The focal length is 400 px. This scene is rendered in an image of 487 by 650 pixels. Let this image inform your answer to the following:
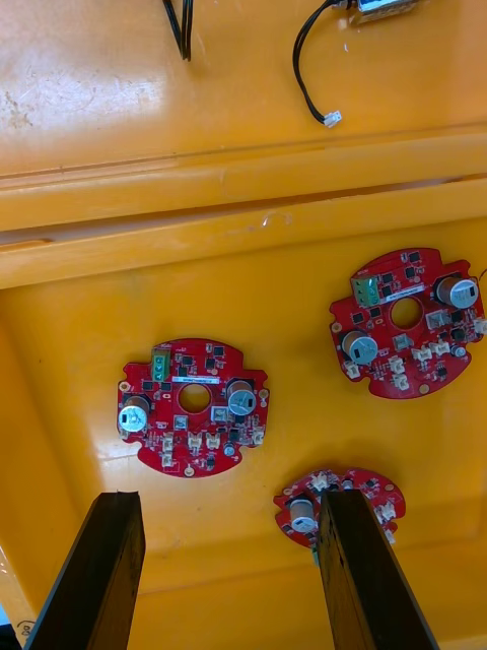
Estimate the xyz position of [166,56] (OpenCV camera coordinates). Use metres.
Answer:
(-0.032, -0.122, 0.186)

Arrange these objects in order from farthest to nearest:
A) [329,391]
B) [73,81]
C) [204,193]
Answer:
[329,391] > [73,81] > [204,193]

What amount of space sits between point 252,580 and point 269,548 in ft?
0.103

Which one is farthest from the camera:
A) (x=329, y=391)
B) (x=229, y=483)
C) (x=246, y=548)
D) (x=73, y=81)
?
(x=246, y=548)

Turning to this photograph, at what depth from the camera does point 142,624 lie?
0.293m

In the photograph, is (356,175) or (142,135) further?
(142,135)

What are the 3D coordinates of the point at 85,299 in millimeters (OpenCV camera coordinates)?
(-83, -9, 223)

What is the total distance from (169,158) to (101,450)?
0.608ft

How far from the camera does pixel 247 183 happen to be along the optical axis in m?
0.147

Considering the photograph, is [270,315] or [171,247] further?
[270,315]

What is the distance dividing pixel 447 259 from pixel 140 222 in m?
0.179

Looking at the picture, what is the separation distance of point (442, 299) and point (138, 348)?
6.99 inches

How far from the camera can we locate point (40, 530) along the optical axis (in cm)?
23.4

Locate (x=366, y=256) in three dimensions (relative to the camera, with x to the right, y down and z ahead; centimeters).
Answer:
(7.6, -3.3, 22.6)

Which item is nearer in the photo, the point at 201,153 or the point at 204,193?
the point at 204,193

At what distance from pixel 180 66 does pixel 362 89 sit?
9.0 centimetres

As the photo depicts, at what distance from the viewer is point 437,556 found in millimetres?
309

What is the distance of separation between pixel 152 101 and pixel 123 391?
15.8 cm

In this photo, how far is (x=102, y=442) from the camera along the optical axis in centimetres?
25.7

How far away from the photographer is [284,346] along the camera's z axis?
0.793ft

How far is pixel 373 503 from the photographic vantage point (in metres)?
0.275

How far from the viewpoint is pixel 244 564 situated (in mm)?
305

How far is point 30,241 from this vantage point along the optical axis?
15.1 cm
